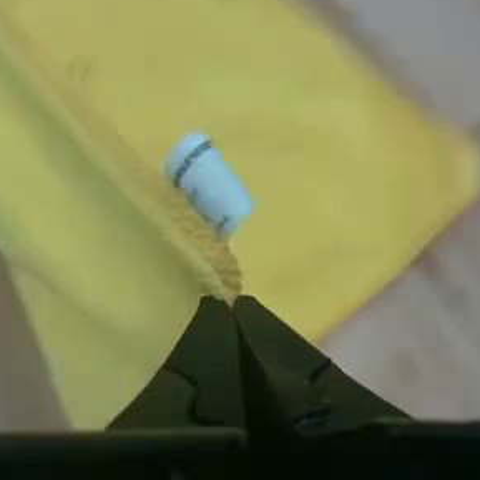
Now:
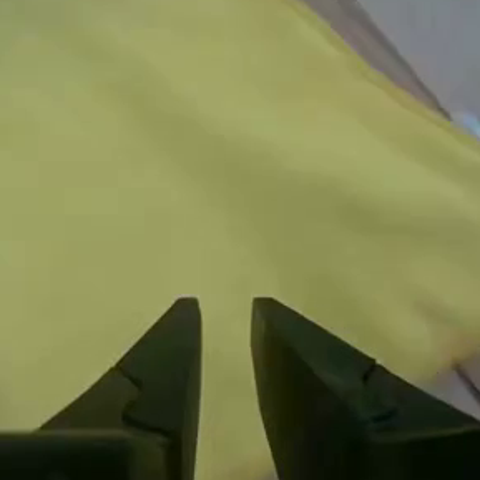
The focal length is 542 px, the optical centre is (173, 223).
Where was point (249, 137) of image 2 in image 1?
[264, 136]
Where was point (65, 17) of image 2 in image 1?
[104, 56]
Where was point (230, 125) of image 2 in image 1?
[248, 129]
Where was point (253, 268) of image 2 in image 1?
[283, 234]
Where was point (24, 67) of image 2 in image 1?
[84, 106]
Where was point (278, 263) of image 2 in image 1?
[299, 228]
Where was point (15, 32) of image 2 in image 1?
[69, 76]
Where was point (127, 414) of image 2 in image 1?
on the gripper
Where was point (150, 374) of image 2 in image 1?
on the gripper
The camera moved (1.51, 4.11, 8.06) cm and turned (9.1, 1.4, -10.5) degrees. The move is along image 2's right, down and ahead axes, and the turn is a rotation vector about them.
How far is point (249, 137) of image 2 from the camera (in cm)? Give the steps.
Same point in image 1: (264, 136)
Lens distortion: small
With the camera's turn undone = (264, 136) rotated by (-9.1, -1.4, 10.5) degrees = (256, 239)
Disparity in y = 239 - 137 = 102 px
Pixels from centre = 239 - 223 = 16 px
Depth = (focal length * move down - pixels from centre * move ahead) / disparity = (542 * 4.11 - 16 * 8.06) / 102 = (2227.62 - 128.96) / 102 = 2098.66 / 102 = 20.6 cm
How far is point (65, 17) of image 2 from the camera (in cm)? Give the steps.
Same point in image 1: (104, 56)
Lens distortion: small
With the camera's turn undone = (104, 56) rotated by (-9.1, -1.4, 10.5) degrees = (116, 135)
Disparity in y = 135 - 17 = 118 px
Pixels from centre = 135 - 223 = -88 px
Depth = (focal length * move down - pixels from centre * move ahead) / disparity = (542 * 4.11 - (-88) * 8.06) / 118 = (2227.62 - (-709.28)) / 118 = 2936.9 / 118 = 24.9 cm
